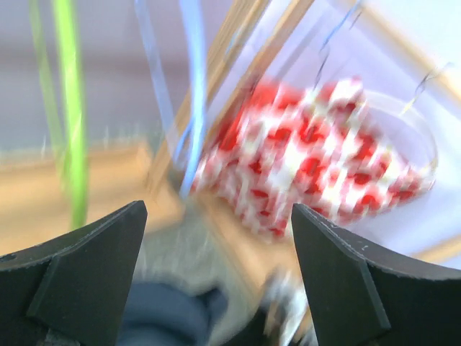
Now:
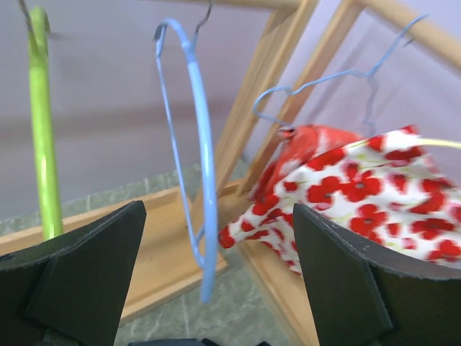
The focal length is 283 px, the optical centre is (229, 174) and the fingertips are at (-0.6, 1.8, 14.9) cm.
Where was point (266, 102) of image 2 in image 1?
[238, 54]
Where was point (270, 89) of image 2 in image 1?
[242, 41]
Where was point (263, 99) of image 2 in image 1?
[236, 49]
